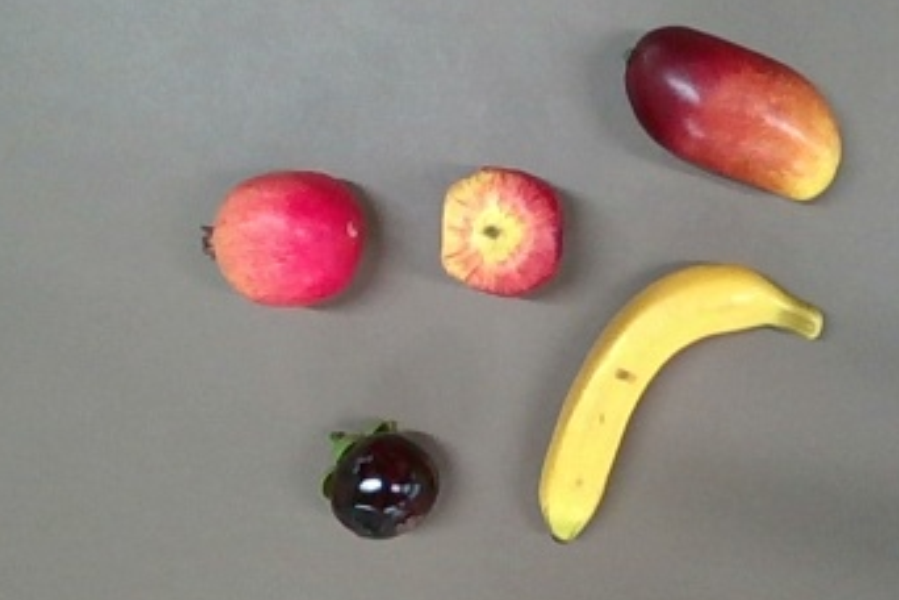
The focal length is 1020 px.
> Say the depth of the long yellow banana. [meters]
0.544 meters
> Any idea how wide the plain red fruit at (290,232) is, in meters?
0.084 meters
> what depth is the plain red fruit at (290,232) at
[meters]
0.527 meters
